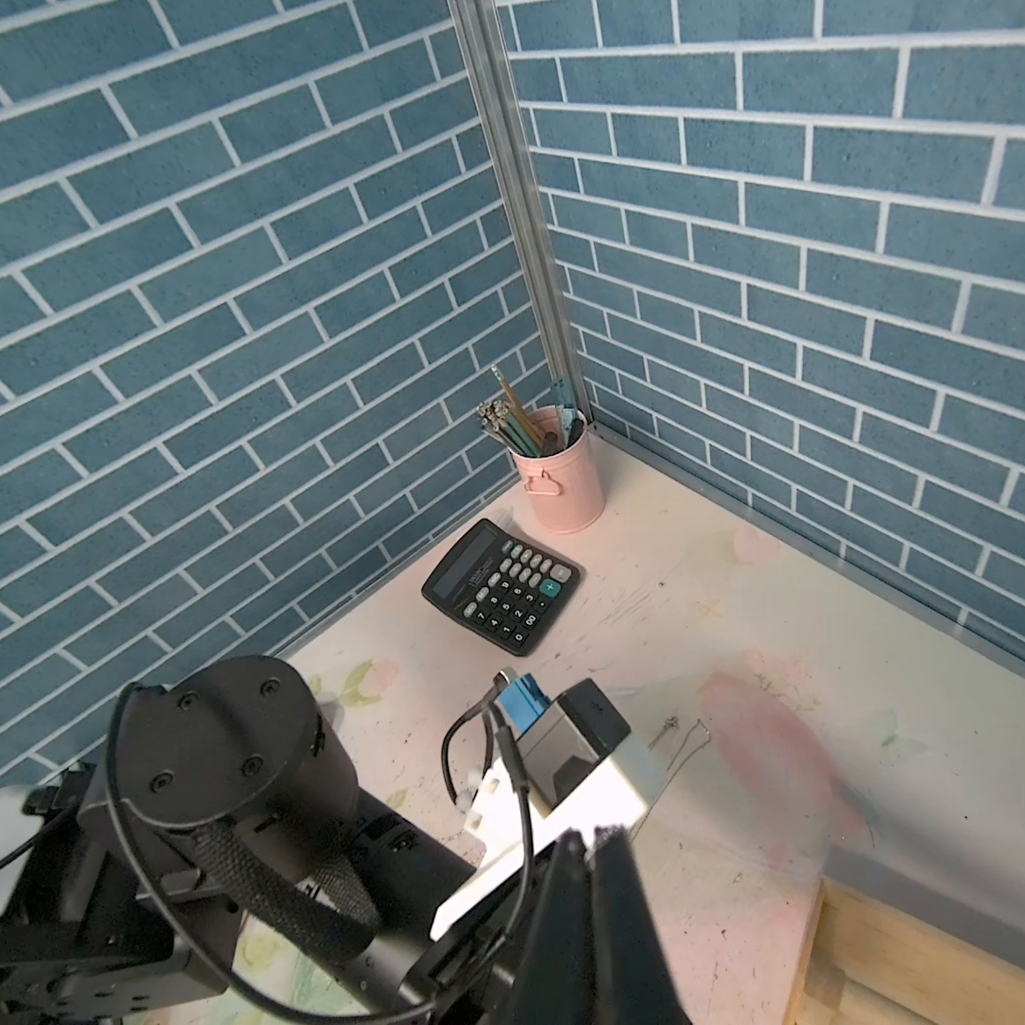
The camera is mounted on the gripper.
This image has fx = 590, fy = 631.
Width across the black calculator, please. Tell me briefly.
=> Approximately 5.8 inches.
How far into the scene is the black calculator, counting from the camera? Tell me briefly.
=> Depth: 26.4 inches.
